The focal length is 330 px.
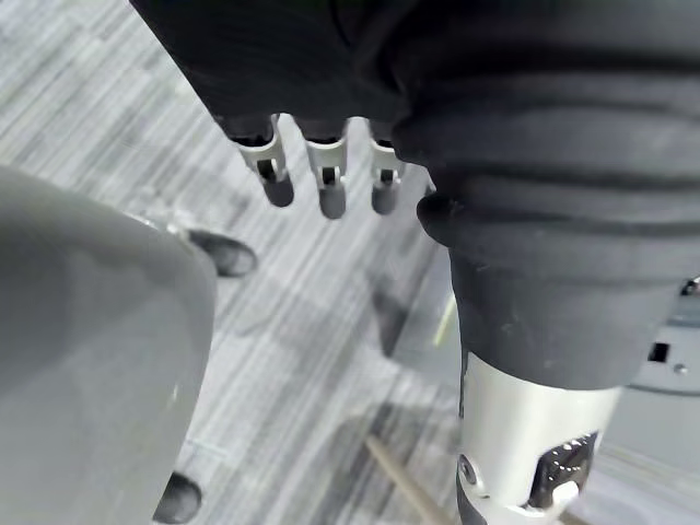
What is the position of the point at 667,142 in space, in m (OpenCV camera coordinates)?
(0.040, -0.017, 0.042)

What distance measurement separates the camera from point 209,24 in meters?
0.069

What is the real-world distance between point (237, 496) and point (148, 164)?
1.814 ft

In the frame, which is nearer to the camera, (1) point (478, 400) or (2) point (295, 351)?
(1) point (478, 400)

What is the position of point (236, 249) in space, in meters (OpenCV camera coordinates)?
(-0.208, -0.041, 0.558)

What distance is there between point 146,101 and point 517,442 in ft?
2.180

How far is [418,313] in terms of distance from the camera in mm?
618

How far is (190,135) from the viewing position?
54.3 cm

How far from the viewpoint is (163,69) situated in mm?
535

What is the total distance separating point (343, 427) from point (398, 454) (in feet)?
0.430

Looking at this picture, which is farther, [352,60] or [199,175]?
[199,175]

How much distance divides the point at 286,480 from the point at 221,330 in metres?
0.283

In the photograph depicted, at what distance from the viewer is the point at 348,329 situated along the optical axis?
0.626 m

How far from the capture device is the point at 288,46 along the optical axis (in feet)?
0.232

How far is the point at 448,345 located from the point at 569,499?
0.444 m

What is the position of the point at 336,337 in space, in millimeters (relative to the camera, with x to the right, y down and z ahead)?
(-43, 118, 617)

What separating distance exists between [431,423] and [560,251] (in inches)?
27.86

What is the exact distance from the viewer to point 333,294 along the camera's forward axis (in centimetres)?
61.9

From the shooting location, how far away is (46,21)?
48.5cm

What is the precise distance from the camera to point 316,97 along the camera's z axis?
0.281 feet

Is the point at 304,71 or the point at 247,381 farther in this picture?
the point at 247,381
